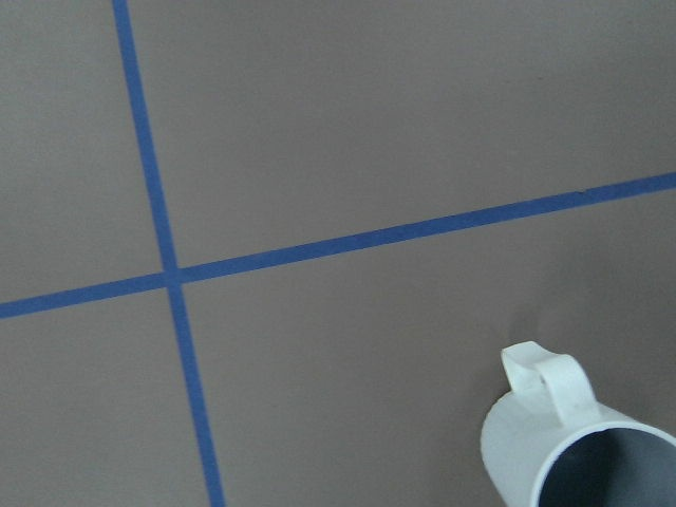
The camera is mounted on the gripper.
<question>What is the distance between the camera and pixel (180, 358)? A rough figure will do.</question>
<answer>Approx. 31 cm</answer>
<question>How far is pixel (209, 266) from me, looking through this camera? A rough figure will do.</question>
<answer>Approx. 31 cm</answer>
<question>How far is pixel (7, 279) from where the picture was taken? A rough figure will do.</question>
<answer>Approx. 32 cm</answer>
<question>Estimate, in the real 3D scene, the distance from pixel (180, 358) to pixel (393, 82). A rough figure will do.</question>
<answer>Approx. 22 cm</answer>
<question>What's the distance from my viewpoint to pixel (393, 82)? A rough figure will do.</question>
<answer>Approx. 31 cm</answer>
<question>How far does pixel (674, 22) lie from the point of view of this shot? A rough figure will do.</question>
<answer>Approx. 31 cm</answer>
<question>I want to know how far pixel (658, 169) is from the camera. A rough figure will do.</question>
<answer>Approx. 31 cm</answer>
